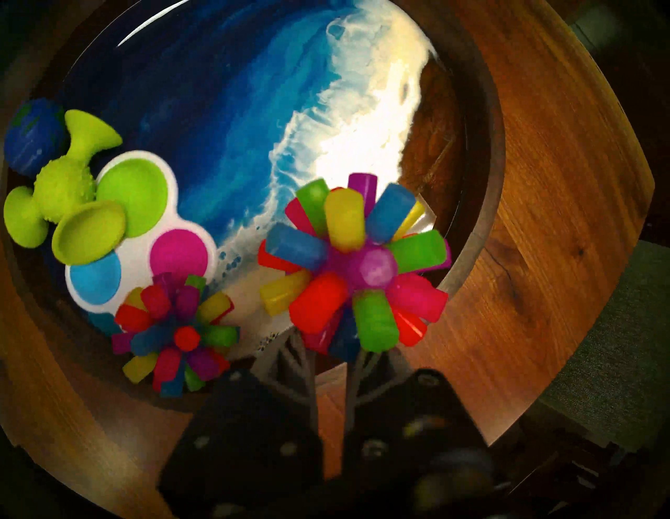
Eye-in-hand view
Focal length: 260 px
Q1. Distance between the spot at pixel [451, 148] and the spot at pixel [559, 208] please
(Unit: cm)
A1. 16 centimetres

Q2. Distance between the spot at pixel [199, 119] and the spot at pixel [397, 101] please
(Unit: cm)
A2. 16 centimetres

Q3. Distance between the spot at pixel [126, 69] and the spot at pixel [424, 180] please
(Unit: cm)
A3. 28 centimetres

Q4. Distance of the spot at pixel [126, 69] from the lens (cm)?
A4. 18 centimetres

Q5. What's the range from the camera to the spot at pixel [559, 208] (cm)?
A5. 25 centimetres

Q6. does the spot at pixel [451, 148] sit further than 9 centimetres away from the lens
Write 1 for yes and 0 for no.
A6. 1

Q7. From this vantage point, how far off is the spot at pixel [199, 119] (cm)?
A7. 19 centimetres

